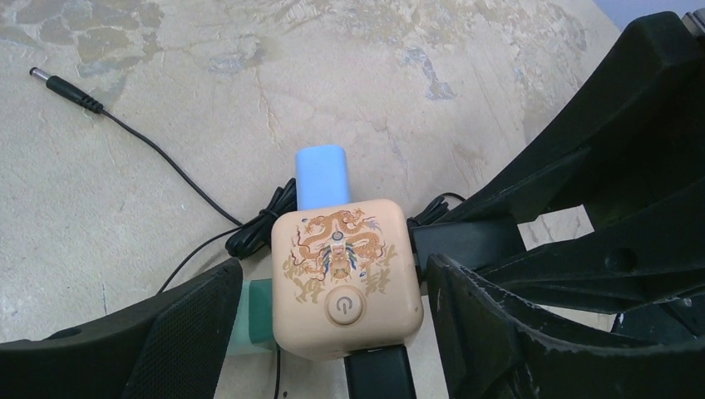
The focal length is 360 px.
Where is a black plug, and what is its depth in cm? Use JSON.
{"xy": [60, 86], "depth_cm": 18.8}
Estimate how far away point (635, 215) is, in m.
0.107
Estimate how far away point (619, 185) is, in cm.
14.6
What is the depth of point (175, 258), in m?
0.189
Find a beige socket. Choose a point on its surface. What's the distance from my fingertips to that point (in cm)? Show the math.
Where the fingertips would meet: at (338, 261), depth ≈ 14.8 cm
Beige socket: at (346, 294), depth ≈ 12.9 cm
Ahead = object depth − fingertip depth = 12.9 − 14.8 = -1.9 cm
Right of the fingertips ≈ 0.4 cm
Down from the fingertips ≈ 0.9 cm
Straight-line distance = √(ahead² + right² + down²) = √((-1.9)² + 0.4² + 0.9²) = 2.1 cm
